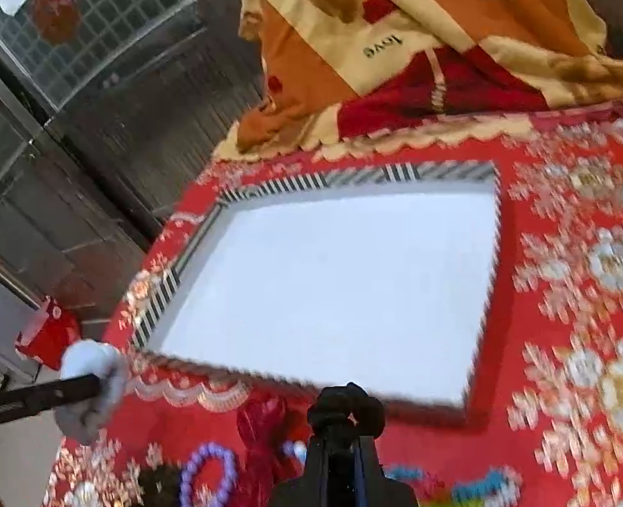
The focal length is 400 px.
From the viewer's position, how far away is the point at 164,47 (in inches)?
31.48

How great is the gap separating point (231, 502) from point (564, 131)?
0.495 meters

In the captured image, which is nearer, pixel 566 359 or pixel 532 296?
pixel 566 359

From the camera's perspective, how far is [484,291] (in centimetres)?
27.7

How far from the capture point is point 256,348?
338mm

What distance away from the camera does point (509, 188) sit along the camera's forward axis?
34.7 centimetres

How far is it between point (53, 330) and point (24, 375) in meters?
0.638

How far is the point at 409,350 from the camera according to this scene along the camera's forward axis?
0.271 metres

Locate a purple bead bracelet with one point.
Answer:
[206, 485]

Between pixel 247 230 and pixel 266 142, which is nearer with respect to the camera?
pixel 247 230

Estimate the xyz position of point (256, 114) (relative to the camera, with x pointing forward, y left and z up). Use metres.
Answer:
(0.666, 0.096, 0.249)

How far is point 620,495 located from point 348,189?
1.203ft

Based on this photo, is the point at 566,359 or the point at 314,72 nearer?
the point at 566,359

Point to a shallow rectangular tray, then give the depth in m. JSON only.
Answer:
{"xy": [172, 285], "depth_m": 0.421}

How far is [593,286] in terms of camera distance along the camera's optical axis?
24.1 centimetres

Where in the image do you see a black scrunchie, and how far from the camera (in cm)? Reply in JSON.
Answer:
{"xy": [347, 402], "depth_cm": 13.1}

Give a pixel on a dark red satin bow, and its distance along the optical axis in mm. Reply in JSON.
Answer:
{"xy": [265, 445], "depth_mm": 241}

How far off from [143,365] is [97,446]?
0.107 metres

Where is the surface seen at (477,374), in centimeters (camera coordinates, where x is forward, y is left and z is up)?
(23.8, -11.1, -7.7)

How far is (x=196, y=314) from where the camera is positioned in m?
0.410

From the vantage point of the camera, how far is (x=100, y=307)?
204.5 centimetres
